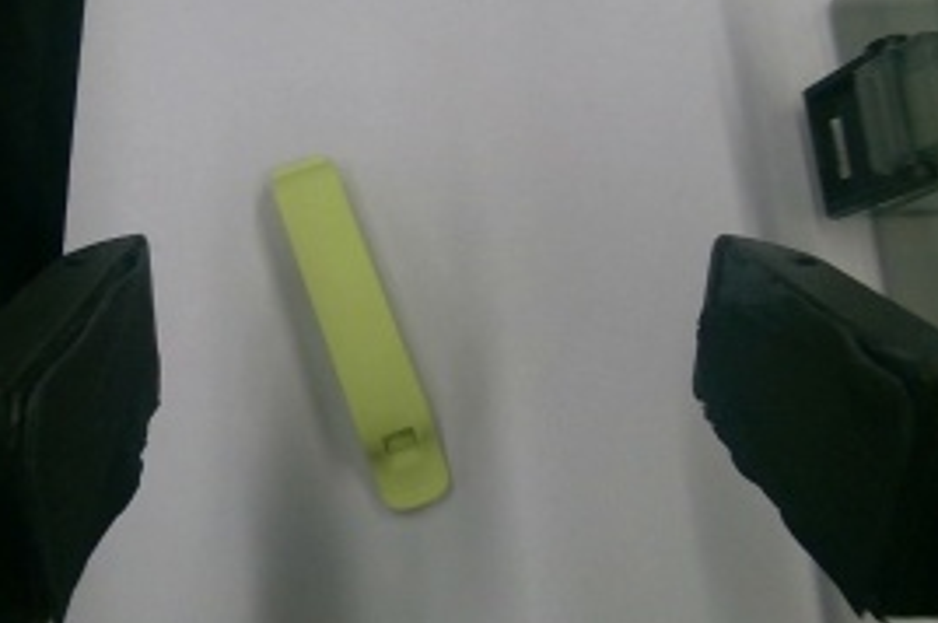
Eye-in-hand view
<question>open gripper how much for the thin lime-green clip @ (390, 411)? Reply in plain English.</question>
<answer>The thin lime-green clip @ (390, 411) measures 1.4 centimetres across.</answer>
<question>Work out how far the thin lime-green clip @ (390, 411) is from the camera's viewpoint. Reply in plain English.</question>
<answer>The thin lime-green clip @ (390, 411) sits 13.8 centimetres from the camera.</answer>
<question>what length is the thin lime-green clip @ (390, 411)
Reply in plain English.</question>
<answer>Based on the photo, the length of the thin lime-green clip @ (390, 411) is estimated at 6.8 centimetres.</answer>
